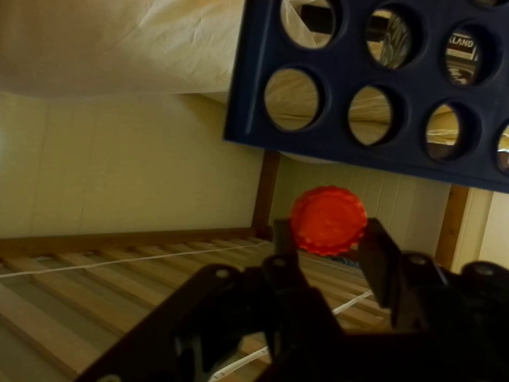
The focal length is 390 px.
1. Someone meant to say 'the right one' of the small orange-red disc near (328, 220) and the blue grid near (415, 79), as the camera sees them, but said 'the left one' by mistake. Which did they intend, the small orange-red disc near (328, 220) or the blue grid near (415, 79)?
the blue grid
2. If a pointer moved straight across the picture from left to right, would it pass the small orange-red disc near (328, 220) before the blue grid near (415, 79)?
yes
